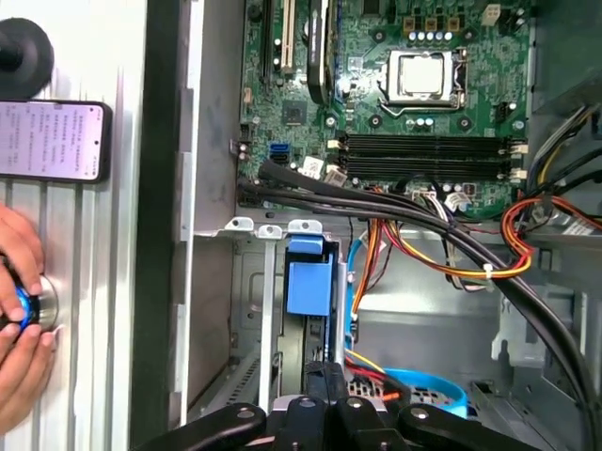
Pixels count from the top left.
How far off is the spot at pixel <499, 384> from whoever took this picture?
The camera is 327 mm from the spot at pixel <499, 384>.
what's the gap in depth from the spot at pixel <578, 401> to the spot at pixel <380, 21>
Something like 126 mm.
Need depth of the spot at pixel <63, 202> from the camera.
Roughly 377 mm from the viewpoint.
Let me know whether the spot at pixel <231, 275> is farther from the camera than 280 mm. True or false?
true
